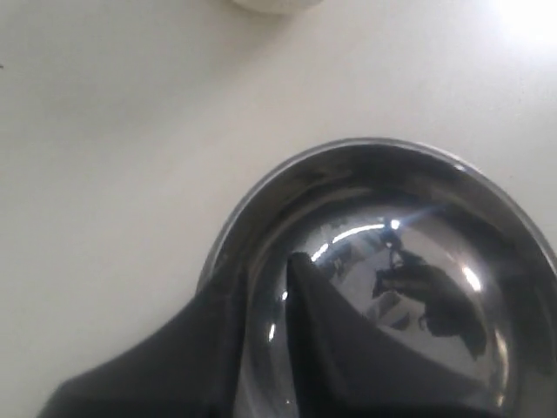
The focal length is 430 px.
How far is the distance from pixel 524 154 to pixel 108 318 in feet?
0.83

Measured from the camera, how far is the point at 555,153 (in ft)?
0.90

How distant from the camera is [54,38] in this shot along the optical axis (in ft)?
0.79

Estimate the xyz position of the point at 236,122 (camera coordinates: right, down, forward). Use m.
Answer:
(-0.023, -0.038, 0.243)

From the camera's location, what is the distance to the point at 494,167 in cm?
26.2

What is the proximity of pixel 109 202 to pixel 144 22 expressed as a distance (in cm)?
11.3

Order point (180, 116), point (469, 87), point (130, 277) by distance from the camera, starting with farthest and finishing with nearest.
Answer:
1. point (469, 87)
2. point (180, 116)
3. point (130, 277)

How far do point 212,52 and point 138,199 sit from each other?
0.10 meters

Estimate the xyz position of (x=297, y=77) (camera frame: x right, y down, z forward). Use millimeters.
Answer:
(12, -68, 260)

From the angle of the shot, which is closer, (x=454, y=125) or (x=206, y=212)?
(x=206, y=212)

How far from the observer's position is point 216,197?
0.738 ft

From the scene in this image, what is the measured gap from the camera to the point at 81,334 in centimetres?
19.1

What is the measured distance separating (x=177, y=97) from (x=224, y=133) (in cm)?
3.4

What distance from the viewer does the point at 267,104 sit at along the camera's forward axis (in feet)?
0.82

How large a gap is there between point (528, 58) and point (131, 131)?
0.875 ft

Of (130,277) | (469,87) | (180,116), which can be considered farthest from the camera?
(469,87)

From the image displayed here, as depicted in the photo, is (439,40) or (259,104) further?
(439,40)

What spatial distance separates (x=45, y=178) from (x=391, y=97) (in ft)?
0.65

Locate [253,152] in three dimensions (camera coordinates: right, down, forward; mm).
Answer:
(-13, -21, 238)

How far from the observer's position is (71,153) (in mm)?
220

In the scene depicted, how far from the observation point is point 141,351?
7.2 cm

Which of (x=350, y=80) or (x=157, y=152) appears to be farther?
(x=350, y=80)

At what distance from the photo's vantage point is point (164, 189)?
222mm
